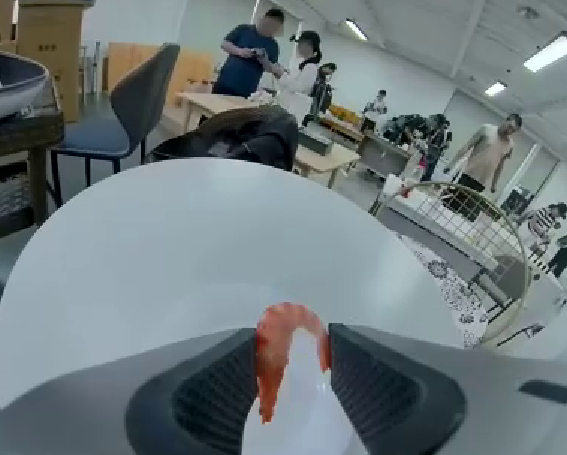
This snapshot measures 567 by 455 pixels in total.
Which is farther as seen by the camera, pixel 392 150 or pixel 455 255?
pixel 392 150

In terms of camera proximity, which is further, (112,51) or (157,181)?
(112,51)

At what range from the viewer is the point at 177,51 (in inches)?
27.56

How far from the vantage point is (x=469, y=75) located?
317.9cm

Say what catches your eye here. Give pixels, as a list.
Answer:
- shrimp (286, 341)

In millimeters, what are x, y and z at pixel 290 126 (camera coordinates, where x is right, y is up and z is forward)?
(23, 314, 657)

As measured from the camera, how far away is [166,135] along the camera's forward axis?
1.942 metres

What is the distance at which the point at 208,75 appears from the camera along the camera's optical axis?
3.491m

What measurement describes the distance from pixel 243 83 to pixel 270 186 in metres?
2.185

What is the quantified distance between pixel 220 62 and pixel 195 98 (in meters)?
3.068

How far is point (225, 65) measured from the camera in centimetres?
193.8

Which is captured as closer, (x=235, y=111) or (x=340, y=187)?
(x=235, y=111)

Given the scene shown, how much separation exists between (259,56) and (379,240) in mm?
2182

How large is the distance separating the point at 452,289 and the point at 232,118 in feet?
3.372

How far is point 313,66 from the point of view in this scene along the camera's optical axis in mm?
1742

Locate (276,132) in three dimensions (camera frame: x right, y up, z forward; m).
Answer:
(-0.021, 0.264, 0.591)

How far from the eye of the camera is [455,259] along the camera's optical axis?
950mm

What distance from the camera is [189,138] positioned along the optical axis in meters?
0.820
